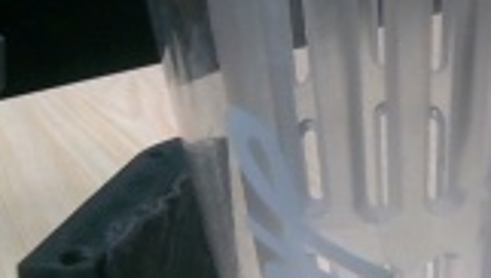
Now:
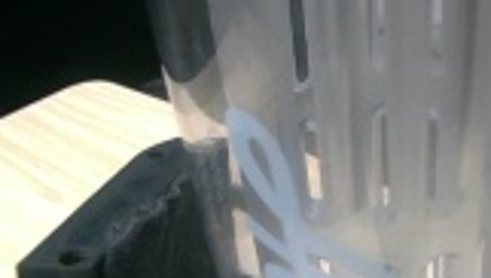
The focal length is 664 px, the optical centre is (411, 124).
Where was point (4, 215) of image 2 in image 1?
hidden
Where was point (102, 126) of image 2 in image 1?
hidden
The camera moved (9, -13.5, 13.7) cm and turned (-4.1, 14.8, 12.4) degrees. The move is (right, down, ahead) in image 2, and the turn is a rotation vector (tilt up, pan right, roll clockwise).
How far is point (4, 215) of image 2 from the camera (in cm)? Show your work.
Match in image 1: hidden, so can't triangulate
Depth by eye ≈ 38.2 cm
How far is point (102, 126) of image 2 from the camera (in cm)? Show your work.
Match in image 1: hidden, so can't triangulate
Depth by eye ≈ 46.4 cm
